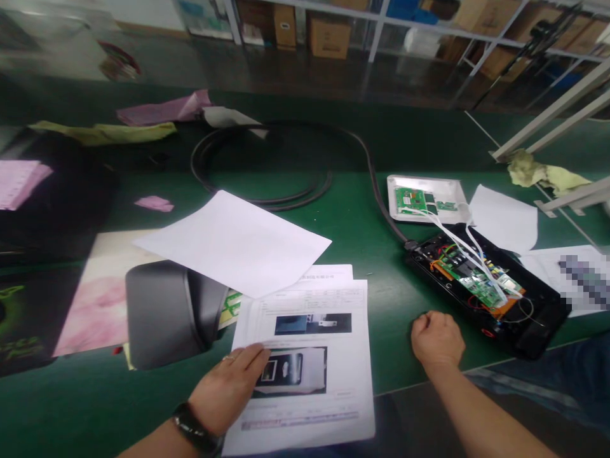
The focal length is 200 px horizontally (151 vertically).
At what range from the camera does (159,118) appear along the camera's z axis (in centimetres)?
68.9

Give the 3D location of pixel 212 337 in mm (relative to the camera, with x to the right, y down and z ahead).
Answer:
(-146, 235, 363)

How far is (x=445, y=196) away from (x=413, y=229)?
22.0 centimetres

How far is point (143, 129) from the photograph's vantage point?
2.040ft

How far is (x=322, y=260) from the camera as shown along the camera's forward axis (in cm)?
44.1

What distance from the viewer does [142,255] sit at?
0.462m

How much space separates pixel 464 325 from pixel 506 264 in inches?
8.73

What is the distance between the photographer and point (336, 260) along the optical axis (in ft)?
1.449

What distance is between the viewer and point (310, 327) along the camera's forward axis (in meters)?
0.367

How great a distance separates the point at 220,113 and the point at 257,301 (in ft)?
2.138

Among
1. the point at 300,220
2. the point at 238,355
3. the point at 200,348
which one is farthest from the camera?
the point at 300,220

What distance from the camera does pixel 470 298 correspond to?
0.357 m

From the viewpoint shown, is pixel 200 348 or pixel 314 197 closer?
pixel 200 348

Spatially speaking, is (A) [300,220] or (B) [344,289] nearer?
(B) [344,289]

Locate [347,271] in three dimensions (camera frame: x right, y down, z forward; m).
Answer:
(0.093, 0.123, 0.425)

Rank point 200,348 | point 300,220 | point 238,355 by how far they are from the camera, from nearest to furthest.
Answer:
point 238,355 < point 200,348 < point 300,220

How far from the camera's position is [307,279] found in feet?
1.371

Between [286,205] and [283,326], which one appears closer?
[283,326]

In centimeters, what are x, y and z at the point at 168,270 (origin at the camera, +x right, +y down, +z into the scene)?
(-22.0, 9.0, 38.6)

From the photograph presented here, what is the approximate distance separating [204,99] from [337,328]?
2.958ft

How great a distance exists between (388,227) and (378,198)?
10.4 centimetres

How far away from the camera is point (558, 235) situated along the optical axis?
458mm

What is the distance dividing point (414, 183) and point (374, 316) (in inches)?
19.62
